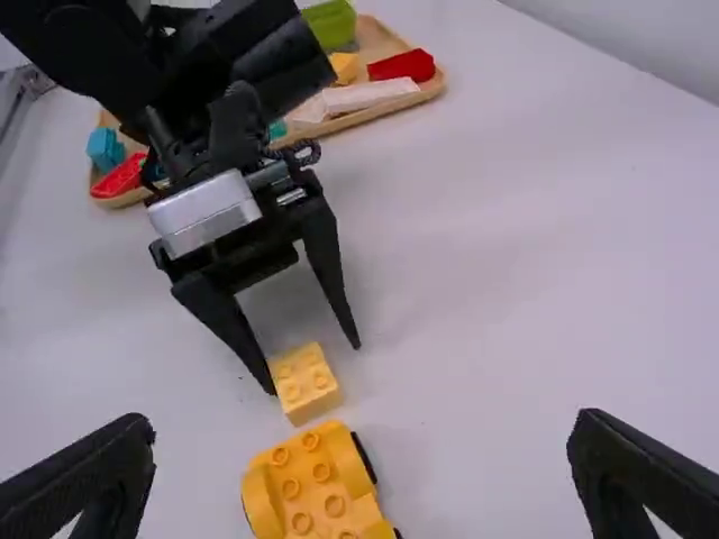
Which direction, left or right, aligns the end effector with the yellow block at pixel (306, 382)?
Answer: left
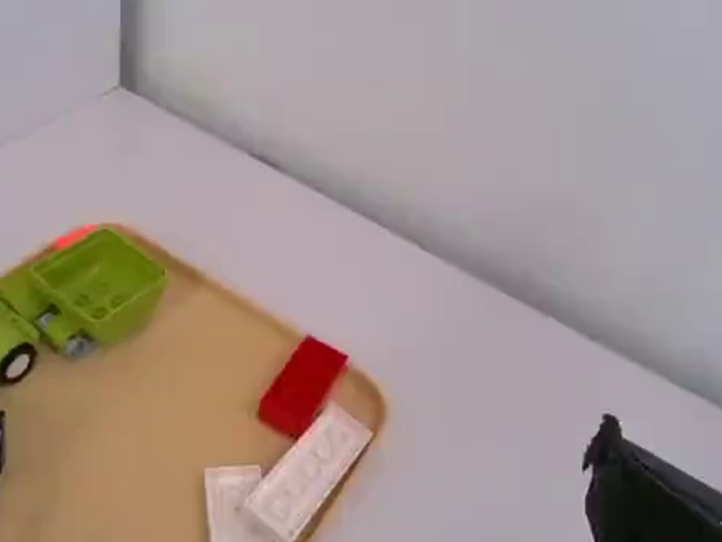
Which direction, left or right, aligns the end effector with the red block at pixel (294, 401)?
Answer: right
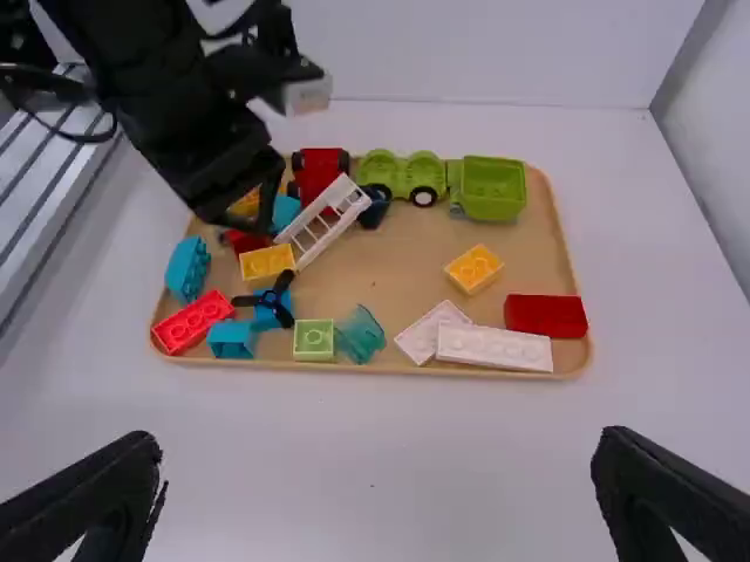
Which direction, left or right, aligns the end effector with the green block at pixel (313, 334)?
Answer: left
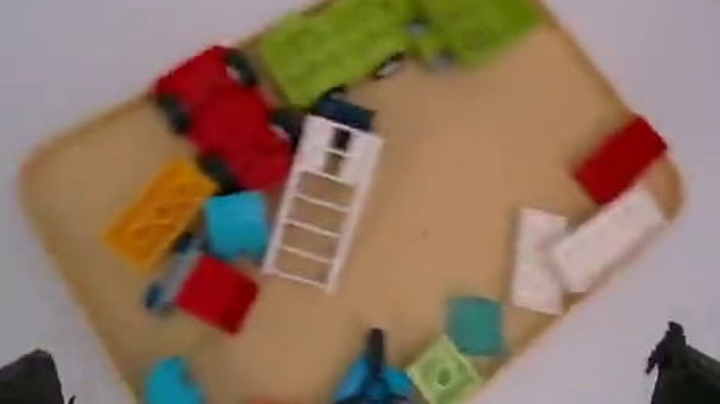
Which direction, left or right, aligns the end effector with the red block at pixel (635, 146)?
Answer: right
